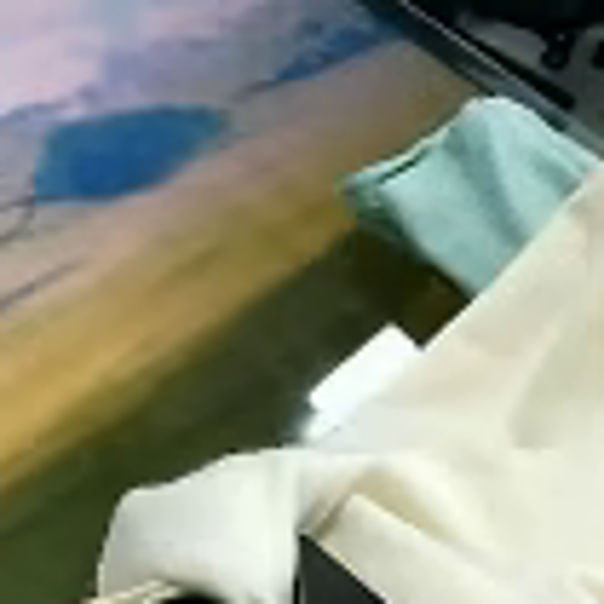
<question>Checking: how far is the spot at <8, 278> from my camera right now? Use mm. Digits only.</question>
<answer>945</answer>
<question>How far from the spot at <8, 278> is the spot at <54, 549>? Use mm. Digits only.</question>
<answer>220</answer>
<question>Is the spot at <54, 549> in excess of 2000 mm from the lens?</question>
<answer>No.</answer>
